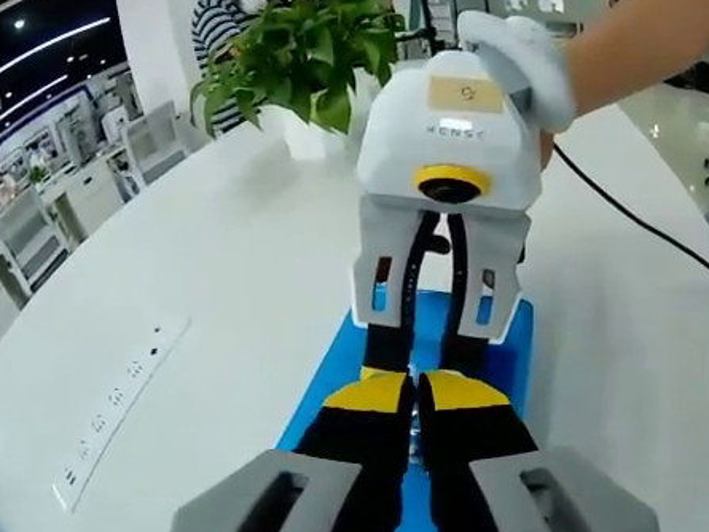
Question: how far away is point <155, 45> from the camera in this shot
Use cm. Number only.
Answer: 220.8

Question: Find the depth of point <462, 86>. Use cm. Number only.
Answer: 9.6

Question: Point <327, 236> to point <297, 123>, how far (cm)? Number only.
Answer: 28.5

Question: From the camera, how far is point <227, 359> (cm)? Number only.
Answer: 29.6

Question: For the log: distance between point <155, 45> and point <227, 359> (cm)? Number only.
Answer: 331.4

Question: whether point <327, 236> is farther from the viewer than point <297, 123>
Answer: no

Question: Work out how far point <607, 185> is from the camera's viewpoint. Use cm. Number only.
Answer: 33.6

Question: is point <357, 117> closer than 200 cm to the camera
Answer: yes

